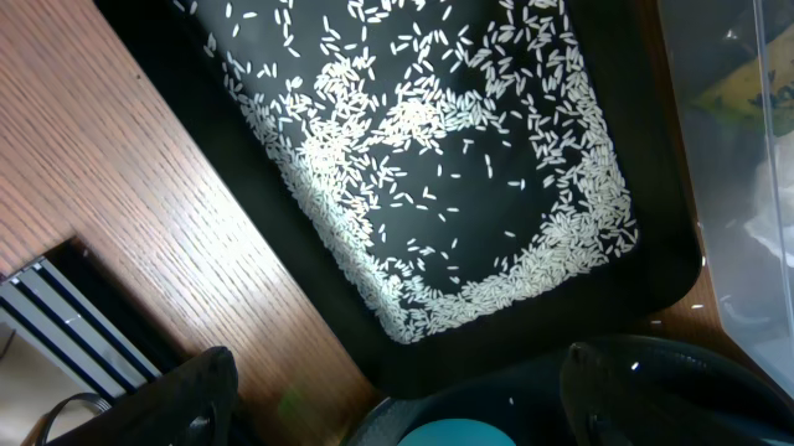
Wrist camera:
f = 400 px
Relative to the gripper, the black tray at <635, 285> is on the right.
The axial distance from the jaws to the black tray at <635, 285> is 11.7 cm.
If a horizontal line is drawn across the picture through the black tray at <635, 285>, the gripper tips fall below it.
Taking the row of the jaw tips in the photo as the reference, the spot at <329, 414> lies below it.
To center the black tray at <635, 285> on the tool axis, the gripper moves 13.2 cm right and 5.8 cm down.
